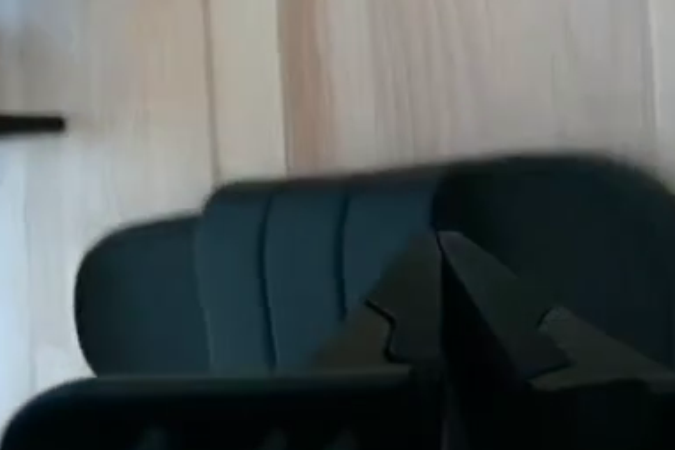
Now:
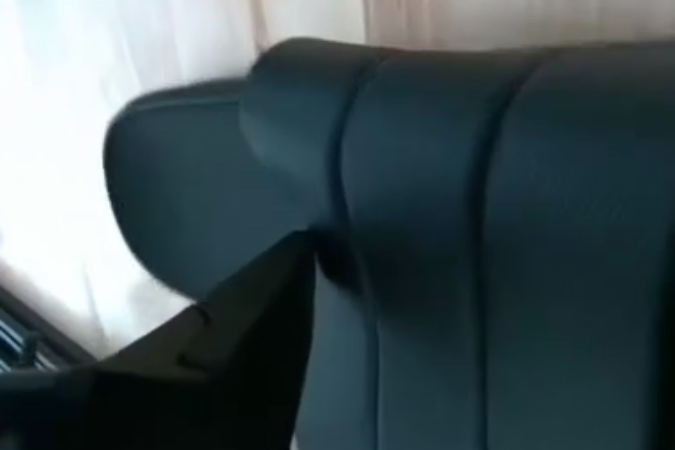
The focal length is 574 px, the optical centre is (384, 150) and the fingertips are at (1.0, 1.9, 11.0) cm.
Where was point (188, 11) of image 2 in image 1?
[165, 165]
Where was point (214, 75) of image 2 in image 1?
[179, 209]
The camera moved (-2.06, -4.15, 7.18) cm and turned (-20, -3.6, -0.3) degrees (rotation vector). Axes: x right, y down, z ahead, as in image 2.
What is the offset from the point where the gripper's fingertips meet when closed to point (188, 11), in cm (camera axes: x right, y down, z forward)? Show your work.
Same point in image 1: (165, 165)
Lens distortion: small
With the camera's turn undone = (165, 165) rotated by (20, 3.6, 0.3) degrees = (196, -41)
Disparity in y = -41 - 11 = -52 px
Pixels from centre = -41 - 150 = -191 px
Depth = (focal length · move down - pixels from centre · move ahead) / disparity = (574 · (-4.15) - (-191) · 7.18) / (-52) = (-2382.1 - (-1371.38)) / (-52) = -1010.72 / (-52) = 19.4 cm
Right of the camera = (x - centre x) · depth / focal length = (188 - 384) · 19.4 / 574 = -6.6 cm
Down from the camera = (y - centre y) · depth / focal length = (11 - 150) · 19.4 / 574 = -4.7 cm
Offset = (right, down, depth) - fingertips = (-6.6, -4.7, 19.4) - (1.0, 1.9, 11.0) = (-7.6, -6.6, 8.4) cm
If I closed now, would that point be between the fingertips? no
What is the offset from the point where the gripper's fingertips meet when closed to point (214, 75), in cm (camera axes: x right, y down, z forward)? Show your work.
Same point in image 1: (179, 209)
Lens distortion: small
With the camera's turn undone = (179, 209) rotated by (20, 3.6, 0.3) degrees = (215, 5)
Disparity in y = 5 - 75 = -70 px
Pixels from centre = 5 - 150 = -145 px
Depth = (focal length · move down - pixels from centre · move ahead) / disparity = (574 · (-4.15) - (-145) · 7.18) / (-70) = (-2382.1 - (-1041.1)) / (-70) = -1341 / (-70) = 19.2 cm
Right of the camera = (x - centre x) · depth / focal length = (214 - 384) · 19.2 / 574 = -5.7 cm
Down from the camera = (y - centre y) · depth / focal length = (75 - 150) · 19.2 / 574 = -2.5 cm
Offset = (right, down, depth) - fingertips = (-5.7, -2.5, 19.2) - (1.0, 1.9, 11.0) = (-6.7, -4.4, 8.2) cm
If I closed now, would that point be between the fingertips? no
